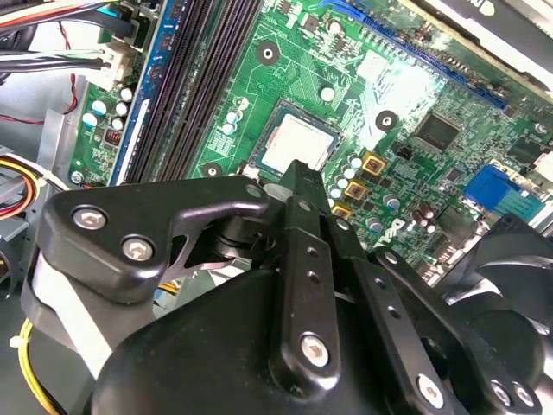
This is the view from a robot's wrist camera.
Using depth, how far is the cpu at [298, 141] from pixel [516, 193]?
[1] 121 millimetres
[2] 59 millimetres

1

Let me know the depth of the cpu at [298, 141].
[1] 45 millimetres
[2] 195 millimetres
[3] 94 millimetres

2

What's the 3D distance pixel [418, 22] to pixel [336, 195]?
[1] 53 millimetres
[2] 110 millimetres
[3] 76 millimetres
[4] 159 millimetres

2

So how far is pixel [19, 161] from pixel [186, 373]?
[1] 67 millimetres
[2] 199 millimetres
[3] 116 millimetres

2

what depth is pixel [176, 184] at
[1] 96 millimetres
[2] 67 millimetres

1

Which has the lower depth value, pixel [19, 161] or pixel [186, 373]?
[1] pixel [186, 373]
[2] pixel [19, 161]

1

Estimate depth: pixel [336, 195].
[1] 208 millimetres
[2] 429 millimetres
[3] 299 millimetres
[4] 616 millimetres

1

distance from camera to pixel [467, 228]?
[1] 109 millimetres
[2] 194 millimetres
[3] 346 millimetres

2

